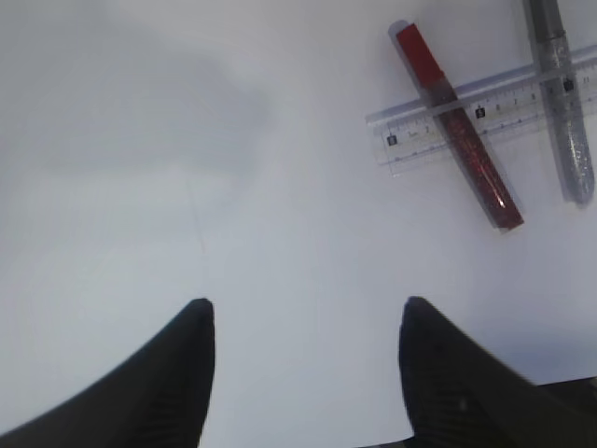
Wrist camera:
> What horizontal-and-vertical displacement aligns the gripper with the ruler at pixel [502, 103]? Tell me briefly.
About 10.8 cm right and 3.5 cm up.
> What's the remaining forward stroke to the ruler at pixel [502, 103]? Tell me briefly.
15.9 cm forward.
